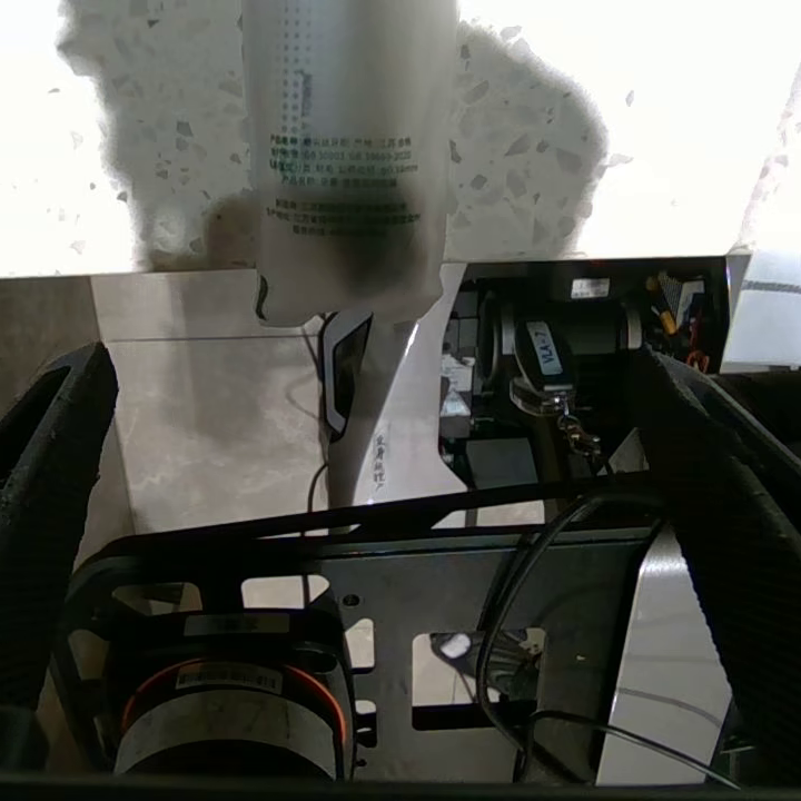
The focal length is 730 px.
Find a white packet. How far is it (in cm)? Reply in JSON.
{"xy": [350, 59], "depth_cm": 11.6}
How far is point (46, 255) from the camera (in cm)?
14.5
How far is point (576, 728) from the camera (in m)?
0.31
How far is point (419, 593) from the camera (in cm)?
27.9
